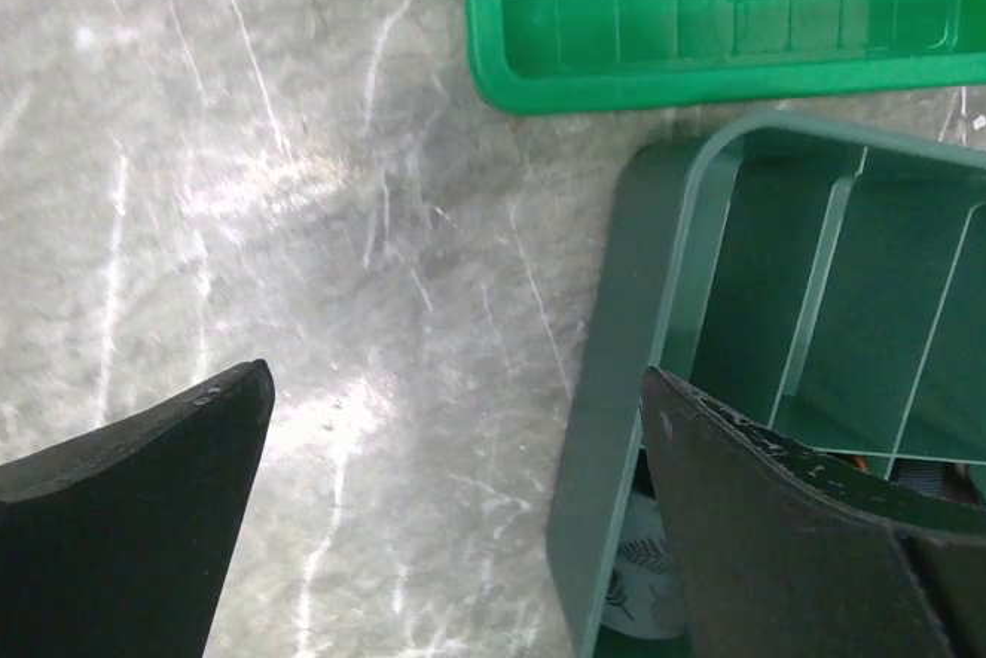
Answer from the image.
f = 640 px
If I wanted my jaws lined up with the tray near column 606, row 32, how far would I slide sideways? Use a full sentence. The left-right offset of the tray near column 606, row 32 with respect to the end effector is 2.2 in to the right.
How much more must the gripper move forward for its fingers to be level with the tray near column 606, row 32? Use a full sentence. Along the gripper's pointing direction, the tray near column 606, row 32 lies ahead of the fingertips by 7.0 in.
